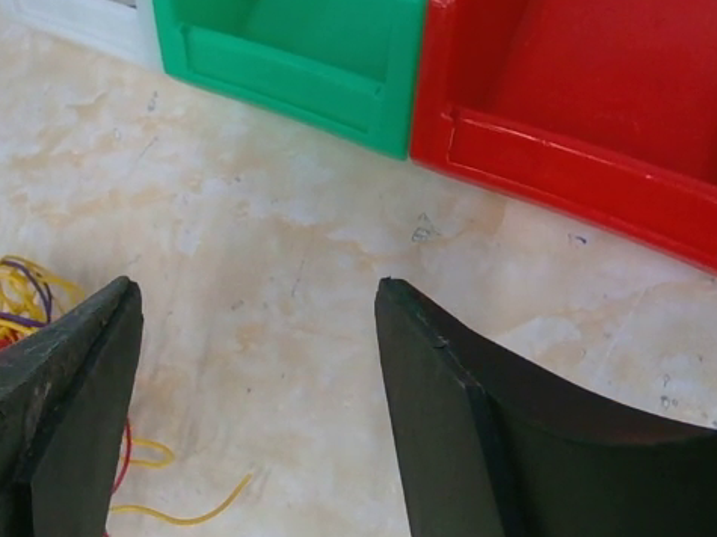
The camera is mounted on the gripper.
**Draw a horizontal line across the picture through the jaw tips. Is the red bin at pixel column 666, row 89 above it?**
Yes.

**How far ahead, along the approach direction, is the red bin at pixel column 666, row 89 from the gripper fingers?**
10.5 centimeters.

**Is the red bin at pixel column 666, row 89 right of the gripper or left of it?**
Right.

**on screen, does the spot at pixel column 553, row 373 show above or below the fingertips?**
Below.

